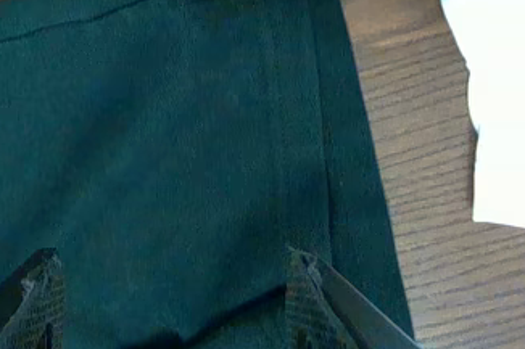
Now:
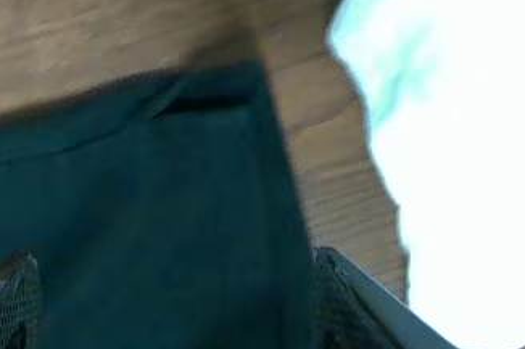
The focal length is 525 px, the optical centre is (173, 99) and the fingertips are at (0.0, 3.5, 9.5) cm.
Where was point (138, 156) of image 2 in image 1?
[176, 21]
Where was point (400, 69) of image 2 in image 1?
out of view
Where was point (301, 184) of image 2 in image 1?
[359, 52]
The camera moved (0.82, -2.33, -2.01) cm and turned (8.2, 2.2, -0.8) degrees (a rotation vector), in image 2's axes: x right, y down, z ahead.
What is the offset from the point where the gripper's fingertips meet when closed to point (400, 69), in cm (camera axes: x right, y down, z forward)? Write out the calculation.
Same point in image 1: out of view, so can't triangulate
Depth by eye ≈ 19.1 cm
Right of the camera = (x - centre x) × depth / focal length = (400 - 173) × 19.1 / 525 = 8.3 cm
Down from the camera = (y - centre y) × depth / focal length = (69 - 99) × 19.1 / 525 = -1.1 cm
From the fingertips = (right, down, depth) - fingertips = (8.3, -1.1, 19.1) - (0.0, 3.5, 9.5) = (8.3, -4.6, 9.6) cm
If I closed now, would that point be between the fingertips? no
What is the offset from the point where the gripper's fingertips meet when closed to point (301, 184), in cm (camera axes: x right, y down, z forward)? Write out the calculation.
Same point in image 1: (359, 52)
Lens distortion: small
Without the rotation = (359, 52) rotated by (-8.2, -2.2, 0.8) degrees = (336, 130)
Shift in y = 130 - 184 = -54 px
Pixels from centre = 130 - 99 = 31 px
Depth = (focal length × move down - pixels from centre × move ahead) / shift = (525 × (-2.33) - 31 × (-2.01)) / (-54) = (-1223.25 - (-62.31)) / (-54) = -1160.94 / (-54) = 21.5 cm
Right of the camera = (x - centre x) × depth / focal length = (301 - 173) × 21.5 / 525 = 5.2 cm
Down from the camera = (y - centre y) × depth / focal length = (184 - 99) × 21.5 / 525 = 3.5 cm
From the fingertips = (right, down, depth) - fingertips = (5.2, 3.5, 21.5) - (0.0, 3.5, 9.5) = (5.2, 0.0, 12.0) cm
If I closed now, would that point be between the fingertips? no
